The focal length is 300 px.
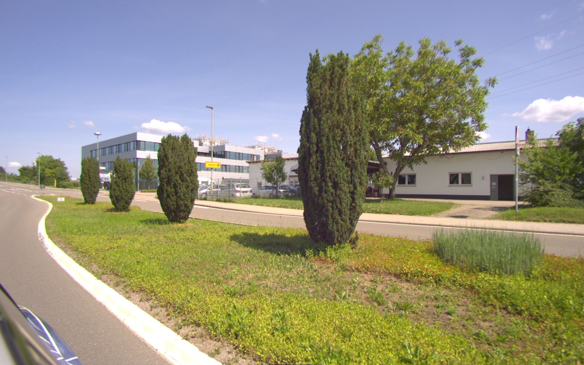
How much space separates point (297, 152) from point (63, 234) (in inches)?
312

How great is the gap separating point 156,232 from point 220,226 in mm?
2125

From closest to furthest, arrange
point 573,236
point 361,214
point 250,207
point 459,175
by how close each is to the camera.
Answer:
point 361,214
point 573,236
point 250,207
point 459,175

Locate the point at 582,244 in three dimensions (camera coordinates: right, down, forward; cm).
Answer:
(726, 151, 746)

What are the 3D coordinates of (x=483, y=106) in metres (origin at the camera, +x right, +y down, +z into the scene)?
(13.40, -5.02, 20.78)

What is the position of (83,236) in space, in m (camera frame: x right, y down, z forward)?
(-5.96, 1.57, 8.87)

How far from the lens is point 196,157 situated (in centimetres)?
1132

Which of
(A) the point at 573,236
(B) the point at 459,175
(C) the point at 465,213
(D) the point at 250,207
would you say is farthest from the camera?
(B) the point at 459,175

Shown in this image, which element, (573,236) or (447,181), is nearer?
(573,236)

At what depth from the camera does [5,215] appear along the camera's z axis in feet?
56.0

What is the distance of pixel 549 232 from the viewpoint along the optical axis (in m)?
9.00

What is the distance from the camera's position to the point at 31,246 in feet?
26.3

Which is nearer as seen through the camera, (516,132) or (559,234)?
(559,234)

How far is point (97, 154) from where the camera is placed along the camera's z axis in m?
53.8

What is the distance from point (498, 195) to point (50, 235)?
98.4ft

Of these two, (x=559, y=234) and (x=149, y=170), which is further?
(x=149, y=170)

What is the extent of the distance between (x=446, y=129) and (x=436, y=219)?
10296 mm

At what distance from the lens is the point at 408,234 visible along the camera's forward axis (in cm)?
939

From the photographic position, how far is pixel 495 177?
84.7ft

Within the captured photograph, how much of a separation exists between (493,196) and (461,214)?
610 inches

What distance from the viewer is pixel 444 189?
92.2 ft

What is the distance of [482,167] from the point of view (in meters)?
26.3

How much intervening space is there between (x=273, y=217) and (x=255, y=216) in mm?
1294
